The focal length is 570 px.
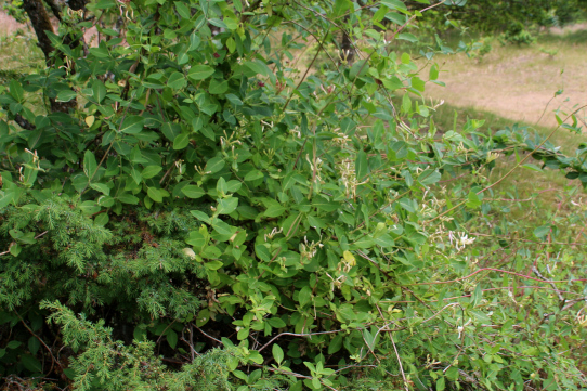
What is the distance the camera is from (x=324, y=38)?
1.82m

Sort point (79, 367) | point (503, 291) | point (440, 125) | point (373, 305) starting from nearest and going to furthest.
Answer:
1. point (79, 367)
2. point (373, 305)
3. point (503, 291)
4. point (440, 125)

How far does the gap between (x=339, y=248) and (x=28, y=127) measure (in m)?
1.60

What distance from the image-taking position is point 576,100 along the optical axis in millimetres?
14392

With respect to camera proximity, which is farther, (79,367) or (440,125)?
(440,125)

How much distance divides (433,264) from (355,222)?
45 cm

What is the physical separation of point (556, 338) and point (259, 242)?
1.46m

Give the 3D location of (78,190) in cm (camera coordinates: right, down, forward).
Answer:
(-66, -2, 180)

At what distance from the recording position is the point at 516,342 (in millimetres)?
2287

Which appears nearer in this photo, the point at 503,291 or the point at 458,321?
the point at 458,321

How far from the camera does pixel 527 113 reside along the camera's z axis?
11170mm

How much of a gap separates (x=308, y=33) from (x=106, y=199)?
0.84m

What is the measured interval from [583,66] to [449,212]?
19.8 meters

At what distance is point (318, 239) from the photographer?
5.88 ft

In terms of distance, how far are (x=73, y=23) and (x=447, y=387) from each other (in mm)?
1928

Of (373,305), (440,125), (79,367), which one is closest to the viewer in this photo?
(79,367)

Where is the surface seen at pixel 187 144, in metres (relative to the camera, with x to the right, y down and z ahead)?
(-0.35, -0.17, 1.93)

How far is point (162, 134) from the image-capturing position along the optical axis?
2.02 meters

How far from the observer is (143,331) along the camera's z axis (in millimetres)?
1818

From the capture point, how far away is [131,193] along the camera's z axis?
1905mm

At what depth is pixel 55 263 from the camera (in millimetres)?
1730

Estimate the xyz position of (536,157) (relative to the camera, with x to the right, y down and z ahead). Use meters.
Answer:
(1.01, -0.16, 2.31)
